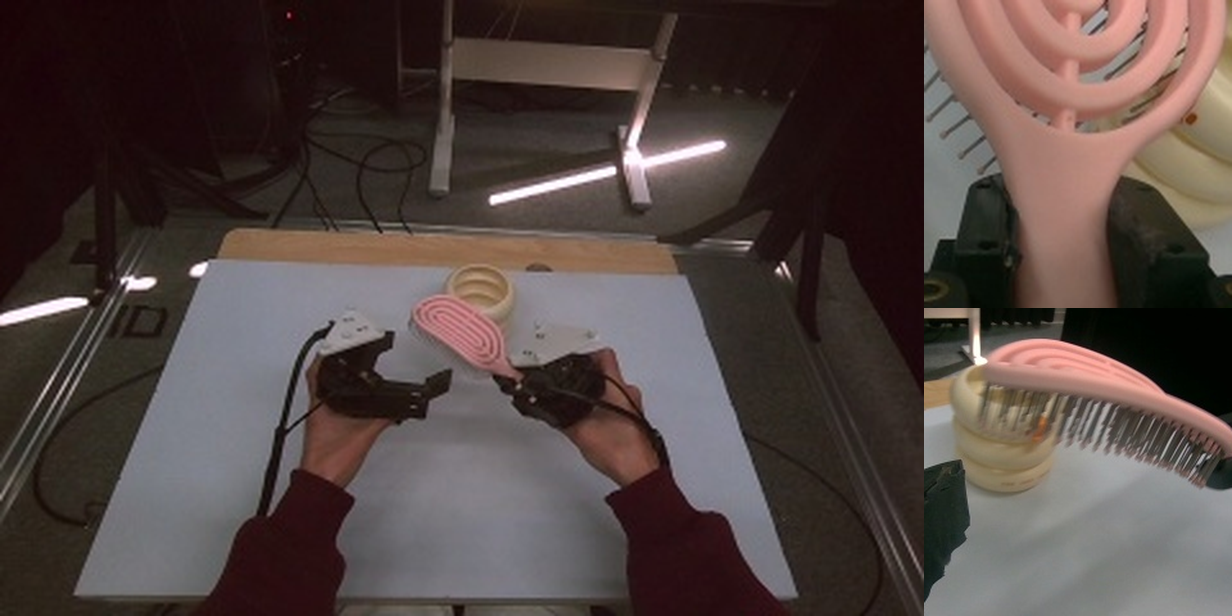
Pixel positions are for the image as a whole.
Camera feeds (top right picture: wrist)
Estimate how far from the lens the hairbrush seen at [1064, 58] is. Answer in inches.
Approximately 3.8 inches.
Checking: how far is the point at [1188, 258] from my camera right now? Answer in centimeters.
Approximately 7.5 centimeters.
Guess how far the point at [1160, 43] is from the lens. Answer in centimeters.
Approximately 10.2 centimeters.
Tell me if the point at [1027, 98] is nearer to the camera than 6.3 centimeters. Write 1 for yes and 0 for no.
0
